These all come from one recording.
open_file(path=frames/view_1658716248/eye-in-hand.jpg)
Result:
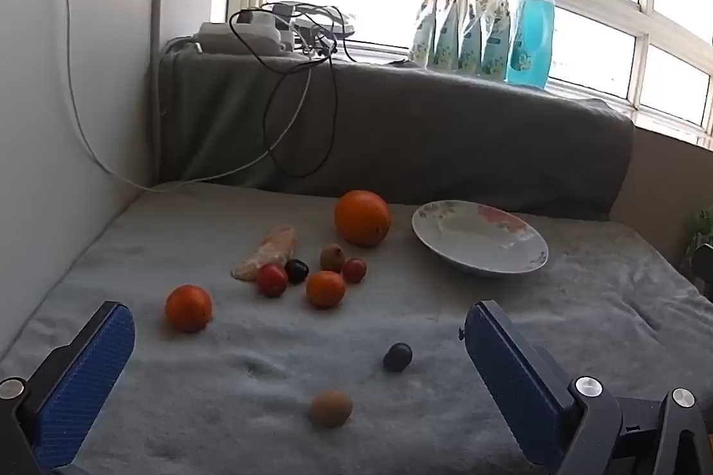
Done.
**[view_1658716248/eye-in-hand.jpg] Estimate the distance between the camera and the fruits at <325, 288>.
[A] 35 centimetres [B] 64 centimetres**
A

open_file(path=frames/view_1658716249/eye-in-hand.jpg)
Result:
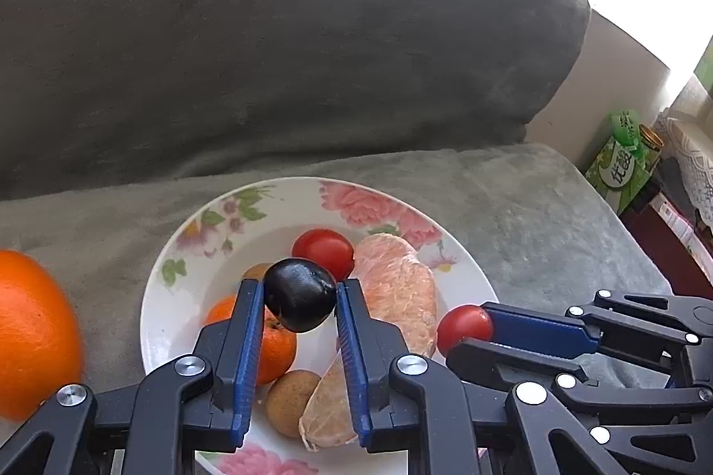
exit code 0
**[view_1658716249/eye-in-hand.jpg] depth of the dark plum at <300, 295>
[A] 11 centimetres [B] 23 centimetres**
A

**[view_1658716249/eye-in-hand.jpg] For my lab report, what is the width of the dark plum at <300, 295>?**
2 centimetres

